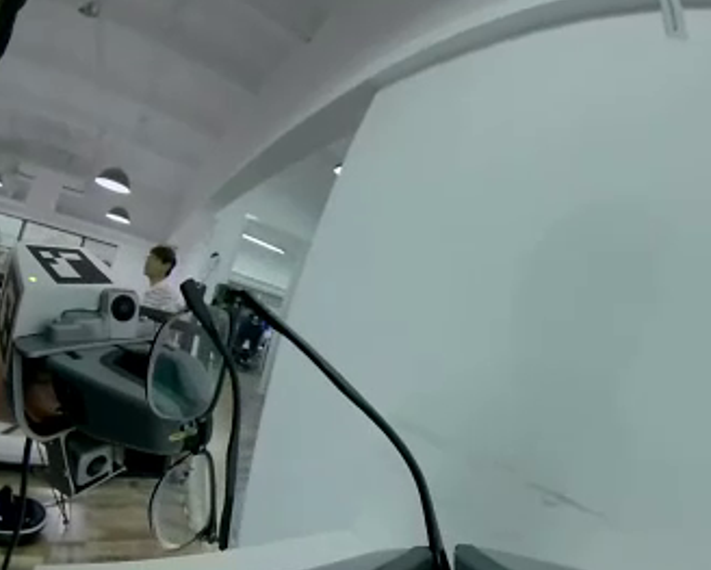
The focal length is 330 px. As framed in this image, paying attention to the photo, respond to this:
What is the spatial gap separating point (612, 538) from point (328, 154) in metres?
4.191

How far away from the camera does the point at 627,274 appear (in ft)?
1.235

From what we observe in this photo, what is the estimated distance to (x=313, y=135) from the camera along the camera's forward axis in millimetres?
1792

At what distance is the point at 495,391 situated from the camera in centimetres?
47.3

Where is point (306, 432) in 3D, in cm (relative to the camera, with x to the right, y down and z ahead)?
(-14.7, 38.9, 84.7)

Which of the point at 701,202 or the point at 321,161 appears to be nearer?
the point at 701,202

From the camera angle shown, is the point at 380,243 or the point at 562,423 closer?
the point at 562,423

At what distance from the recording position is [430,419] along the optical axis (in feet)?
1.812

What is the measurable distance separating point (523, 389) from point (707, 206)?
398mm

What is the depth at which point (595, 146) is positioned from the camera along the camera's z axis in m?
0.494

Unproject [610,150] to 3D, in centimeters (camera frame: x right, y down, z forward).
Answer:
(41.1, -26.5, 46.8)

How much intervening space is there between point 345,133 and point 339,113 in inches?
5.41

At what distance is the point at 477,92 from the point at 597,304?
66.7cm

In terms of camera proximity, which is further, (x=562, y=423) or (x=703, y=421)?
(x=562, y=423)

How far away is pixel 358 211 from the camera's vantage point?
3.304 ft

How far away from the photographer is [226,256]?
437.7 centimetres

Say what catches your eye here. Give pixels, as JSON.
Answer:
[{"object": "lenses", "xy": [185, 380]}]

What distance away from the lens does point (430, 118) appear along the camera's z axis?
0.914 metres
